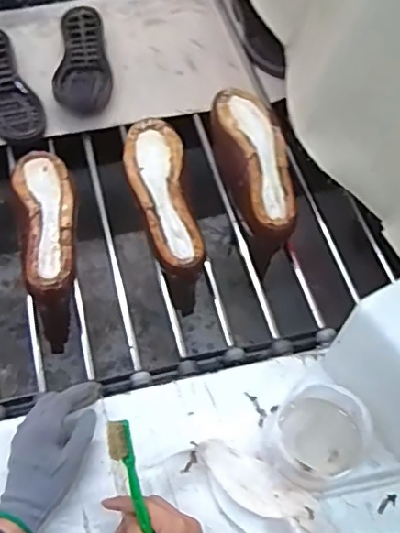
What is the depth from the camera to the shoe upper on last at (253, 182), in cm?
76.5
